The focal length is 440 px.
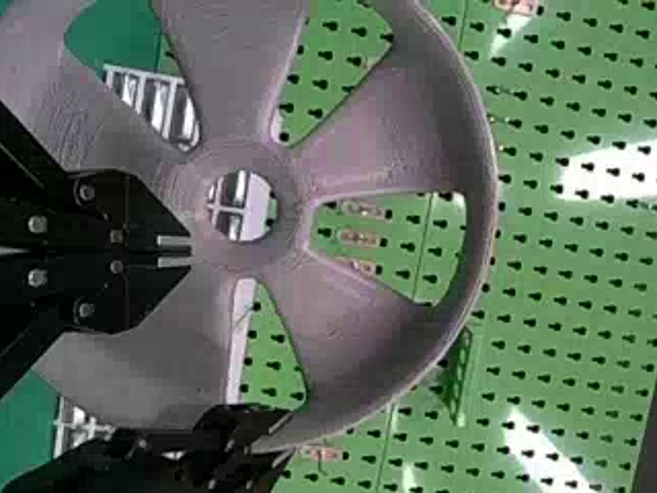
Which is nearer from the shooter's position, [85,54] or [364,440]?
[85,54]

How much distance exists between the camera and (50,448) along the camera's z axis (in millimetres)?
647

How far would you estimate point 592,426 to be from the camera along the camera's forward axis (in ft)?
2.612

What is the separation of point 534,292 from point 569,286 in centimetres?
6.7

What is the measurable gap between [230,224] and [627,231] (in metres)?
0.705

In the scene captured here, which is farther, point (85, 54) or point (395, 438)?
point (395, 438)

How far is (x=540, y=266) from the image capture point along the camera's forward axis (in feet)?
2.548

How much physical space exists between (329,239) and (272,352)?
226mm

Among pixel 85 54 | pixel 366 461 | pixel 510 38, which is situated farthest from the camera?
pixel 366 461

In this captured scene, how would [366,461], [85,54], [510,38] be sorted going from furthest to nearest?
[366,461], [510,38], [85,54]

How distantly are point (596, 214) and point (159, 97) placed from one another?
2.449 ft

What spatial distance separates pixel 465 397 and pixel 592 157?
0.486m

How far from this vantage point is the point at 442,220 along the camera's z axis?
776 millimetres

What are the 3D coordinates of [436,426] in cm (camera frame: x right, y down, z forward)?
(20.0, 33.3, 80.2)

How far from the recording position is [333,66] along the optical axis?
759 mm

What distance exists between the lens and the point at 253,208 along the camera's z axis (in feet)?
2.156

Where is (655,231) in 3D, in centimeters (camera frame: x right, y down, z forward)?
(60.8, -2.9, 76.8)

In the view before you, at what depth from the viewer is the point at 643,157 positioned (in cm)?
75.9

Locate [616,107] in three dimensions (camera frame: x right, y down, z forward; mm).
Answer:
(520, -250, 753)

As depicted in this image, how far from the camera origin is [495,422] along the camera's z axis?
799mm

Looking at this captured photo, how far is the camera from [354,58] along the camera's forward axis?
2.494ft

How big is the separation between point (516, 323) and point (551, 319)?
67 mm

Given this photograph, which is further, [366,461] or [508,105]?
[366,461]
